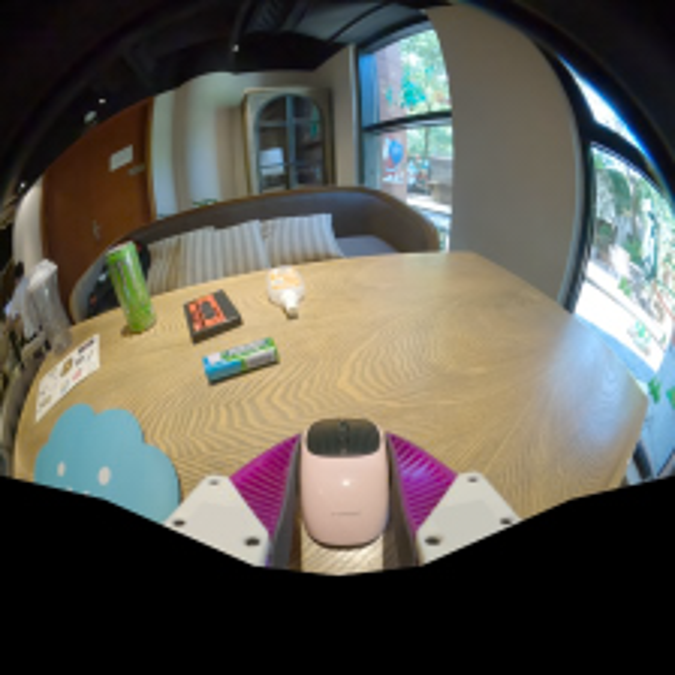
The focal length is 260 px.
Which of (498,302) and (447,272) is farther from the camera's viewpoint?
(447,272)

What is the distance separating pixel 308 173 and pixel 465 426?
280.2 cm

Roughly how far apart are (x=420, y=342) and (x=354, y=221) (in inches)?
48.09

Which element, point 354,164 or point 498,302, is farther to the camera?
point 354,164

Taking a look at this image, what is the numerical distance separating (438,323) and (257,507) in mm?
326

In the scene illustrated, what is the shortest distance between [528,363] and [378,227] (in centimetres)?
122.7

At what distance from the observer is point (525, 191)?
2.305 feet

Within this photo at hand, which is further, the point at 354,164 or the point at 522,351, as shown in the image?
the point at 354,164

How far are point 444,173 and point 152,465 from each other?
1.790 meters

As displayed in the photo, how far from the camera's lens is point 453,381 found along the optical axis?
25.6 cm

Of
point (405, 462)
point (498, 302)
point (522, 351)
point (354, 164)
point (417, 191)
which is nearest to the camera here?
point (405, 462)

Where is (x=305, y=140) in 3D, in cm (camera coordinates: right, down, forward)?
(-32.4, -198.5, 209.5)

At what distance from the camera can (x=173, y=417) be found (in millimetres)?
222

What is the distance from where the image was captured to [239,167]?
217.2 cm

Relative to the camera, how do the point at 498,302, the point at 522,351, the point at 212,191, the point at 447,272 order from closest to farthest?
the point at 522,351
the point at 498,302
the point at 447,272
the point at 212,191

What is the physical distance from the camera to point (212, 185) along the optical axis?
2.130 meters

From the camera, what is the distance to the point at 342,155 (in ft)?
6.721

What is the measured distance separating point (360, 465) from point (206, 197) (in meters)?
2.874

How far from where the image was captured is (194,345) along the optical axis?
0.321 metres

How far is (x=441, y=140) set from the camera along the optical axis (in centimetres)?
118.8

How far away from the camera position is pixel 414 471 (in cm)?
10.6

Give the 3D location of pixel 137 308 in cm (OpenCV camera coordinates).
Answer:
(-32.7, -4.6, 33.4)

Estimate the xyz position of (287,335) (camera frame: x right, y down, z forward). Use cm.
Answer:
(-6.4, -0.1, 33.1)
